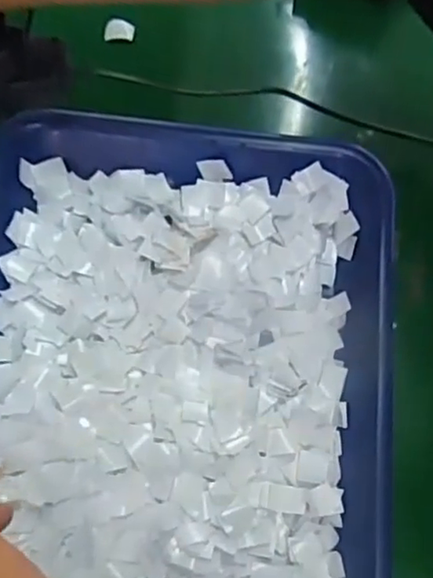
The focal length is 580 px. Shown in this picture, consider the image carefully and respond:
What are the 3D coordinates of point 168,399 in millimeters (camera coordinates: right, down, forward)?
(-28, 65, 336)

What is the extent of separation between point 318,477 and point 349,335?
0.297ft

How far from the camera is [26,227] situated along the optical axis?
1.240ft

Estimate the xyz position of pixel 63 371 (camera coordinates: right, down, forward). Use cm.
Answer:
(-9.0, 5.0, 34.7)

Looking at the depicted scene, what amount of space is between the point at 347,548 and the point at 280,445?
0.070 meters

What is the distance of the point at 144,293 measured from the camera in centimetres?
36.1

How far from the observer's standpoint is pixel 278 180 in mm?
390

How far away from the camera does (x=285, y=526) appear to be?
317 millimetres

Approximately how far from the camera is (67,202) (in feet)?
1.289

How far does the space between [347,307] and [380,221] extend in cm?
6.0

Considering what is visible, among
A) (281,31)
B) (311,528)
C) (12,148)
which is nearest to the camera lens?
(311,528)

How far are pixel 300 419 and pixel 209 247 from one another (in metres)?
0.122

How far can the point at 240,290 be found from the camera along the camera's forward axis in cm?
36.8

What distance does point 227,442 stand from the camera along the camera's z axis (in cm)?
32.7

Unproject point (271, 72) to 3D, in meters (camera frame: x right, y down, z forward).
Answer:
(0.042, -0.157, 0.457)

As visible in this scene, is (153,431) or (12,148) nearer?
(153,431)

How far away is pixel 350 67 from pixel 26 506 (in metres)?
0.376

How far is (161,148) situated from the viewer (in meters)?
0.391

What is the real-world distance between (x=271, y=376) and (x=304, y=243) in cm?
9.0

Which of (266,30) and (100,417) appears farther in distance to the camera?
(266,30)

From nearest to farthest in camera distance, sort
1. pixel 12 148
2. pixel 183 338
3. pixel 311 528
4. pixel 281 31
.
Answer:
pixel 311 528 < pixel 183 338 < pixel 12 148 < pixel 281 31

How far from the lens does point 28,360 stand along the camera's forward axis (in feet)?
1.140

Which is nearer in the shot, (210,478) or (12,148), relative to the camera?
(210,478)
